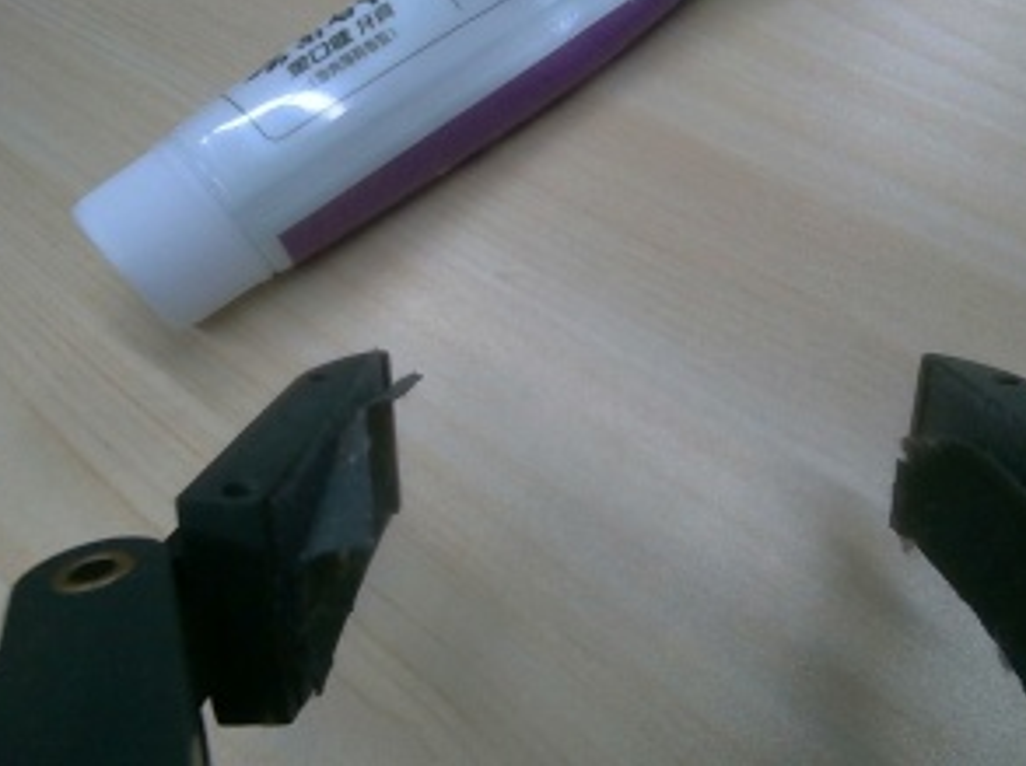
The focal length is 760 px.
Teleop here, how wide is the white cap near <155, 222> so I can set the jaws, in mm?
Maybe 19 mm.

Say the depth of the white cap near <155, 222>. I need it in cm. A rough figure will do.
12 cm.

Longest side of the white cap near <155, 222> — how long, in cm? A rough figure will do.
It comes to about 3 cm.

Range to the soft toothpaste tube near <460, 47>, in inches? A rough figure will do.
Close to 6 in.

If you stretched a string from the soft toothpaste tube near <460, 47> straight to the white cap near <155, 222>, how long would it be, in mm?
I get 62 mm.

